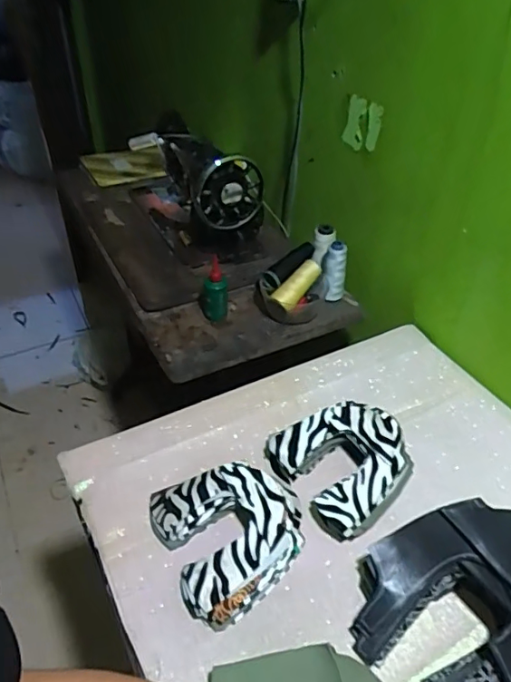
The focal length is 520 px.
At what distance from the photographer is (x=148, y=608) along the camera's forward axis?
562mm

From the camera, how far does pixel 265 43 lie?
98.4cm

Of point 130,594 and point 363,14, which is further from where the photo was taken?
point 363,14

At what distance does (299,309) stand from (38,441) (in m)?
1.10

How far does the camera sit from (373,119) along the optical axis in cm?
86.2

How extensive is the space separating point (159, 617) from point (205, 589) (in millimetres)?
60

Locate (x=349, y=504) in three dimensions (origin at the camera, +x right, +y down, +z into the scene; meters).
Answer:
(0.110, 0.193, 0.616)

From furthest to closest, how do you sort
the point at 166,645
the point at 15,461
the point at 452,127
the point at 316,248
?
the point at 15,461 > the point at 316,248 > the point at 452,127 > the point at 166,645

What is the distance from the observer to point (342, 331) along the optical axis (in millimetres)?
957

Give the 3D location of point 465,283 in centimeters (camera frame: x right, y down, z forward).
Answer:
(31.5, -8.6, 78.6)

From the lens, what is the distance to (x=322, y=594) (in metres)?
0.58

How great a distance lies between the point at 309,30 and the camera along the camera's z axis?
0.91m

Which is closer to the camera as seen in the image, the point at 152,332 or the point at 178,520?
the point at 178,520

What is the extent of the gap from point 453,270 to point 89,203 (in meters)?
0.84

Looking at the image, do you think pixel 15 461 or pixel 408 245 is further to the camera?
pixel 15 461

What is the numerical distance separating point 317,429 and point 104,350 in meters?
1.44

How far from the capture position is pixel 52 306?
2088 millimetres

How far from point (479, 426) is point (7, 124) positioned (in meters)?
2.60

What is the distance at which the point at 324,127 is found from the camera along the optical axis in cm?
100.2

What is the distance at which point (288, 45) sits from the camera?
0.91 meters

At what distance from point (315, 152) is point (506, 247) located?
486 mm

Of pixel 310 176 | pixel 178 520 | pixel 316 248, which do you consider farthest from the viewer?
pixel 310 176

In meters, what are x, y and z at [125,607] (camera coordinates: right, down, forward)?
(-0.140, 0.286, 0.563)
